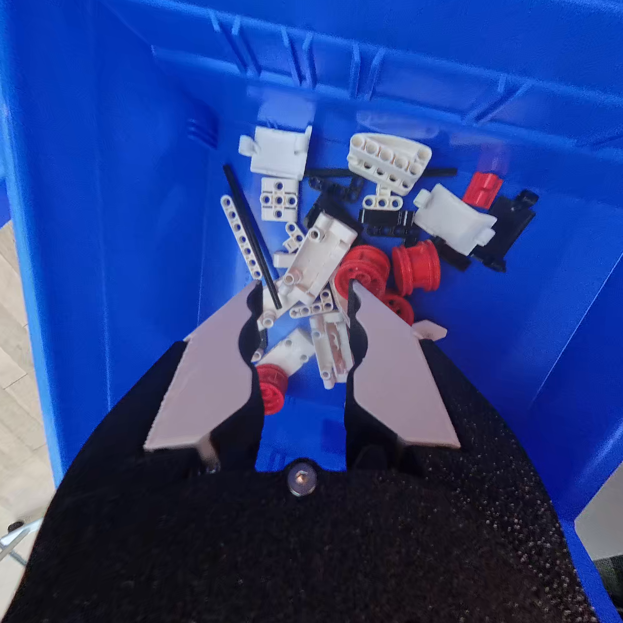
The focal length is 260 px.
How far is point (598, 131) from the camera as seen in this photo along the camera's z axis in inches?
3.70

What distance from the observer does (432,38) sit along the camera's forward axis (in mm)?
73

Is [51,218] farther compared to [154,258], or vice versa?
[154,258]

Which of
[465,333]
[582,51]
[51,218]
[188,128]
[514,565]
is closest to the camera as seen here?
[514,565]

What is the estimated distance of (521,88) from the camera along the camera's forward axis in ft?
0.268

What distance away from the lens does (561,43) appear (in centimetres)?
6.6

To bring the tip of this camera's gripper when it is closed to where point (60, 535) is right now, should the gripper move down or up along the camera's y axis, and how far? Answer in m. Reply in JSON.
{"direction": "down", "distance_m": 0.055}

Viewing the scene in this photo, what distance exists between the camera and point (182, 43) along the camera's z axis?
3.96 inches

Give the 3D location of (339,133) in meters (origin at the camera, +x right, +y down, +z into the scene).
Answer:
(0.015, -0.097, 0.142)

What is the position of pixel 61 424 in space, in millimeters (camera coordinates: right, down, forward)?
(-109, 49, 114)

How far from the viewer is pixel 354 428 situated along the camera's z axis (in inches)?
2.99

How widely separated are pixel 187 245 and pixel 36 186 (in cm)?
8.3

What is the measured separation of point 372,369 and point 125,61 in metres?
0.146

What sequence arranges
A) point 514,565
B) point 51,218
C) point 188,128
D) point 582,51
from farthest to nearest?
point 188,128 > point 51,218 > point 582,51 > point 514,565

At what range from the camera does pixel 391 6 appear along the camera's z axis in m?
0.067

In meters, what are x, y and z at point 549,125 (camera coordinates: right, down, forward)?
(0.089, -0.070, 0.097)

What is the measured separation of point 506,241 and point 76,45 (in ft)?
0.703

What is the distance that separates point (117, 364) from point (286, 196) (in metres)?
0.132

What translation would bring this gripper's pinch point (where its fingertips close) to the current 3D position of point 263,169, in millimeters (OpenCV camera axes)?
(-29, -71, 5)

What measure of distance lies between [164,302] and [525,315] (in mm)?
234

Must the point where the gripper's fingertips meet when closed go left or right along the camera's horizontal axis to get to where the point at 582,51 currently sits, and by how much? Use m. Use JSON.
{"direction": "right", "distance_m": 0.070}

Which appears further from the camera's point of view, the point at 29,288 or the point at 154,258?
the point at 154,258

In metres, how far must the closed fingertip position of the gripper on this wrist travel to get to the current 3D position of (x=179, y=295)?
0.089

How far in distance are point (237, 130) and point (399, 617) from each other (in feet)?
0.668

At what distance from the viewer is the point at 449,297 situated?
0.178 metres

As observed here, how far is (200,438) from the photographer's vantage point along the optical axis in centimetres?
6.2

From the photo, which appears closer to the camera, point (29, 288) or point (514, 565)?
point (514, 565)
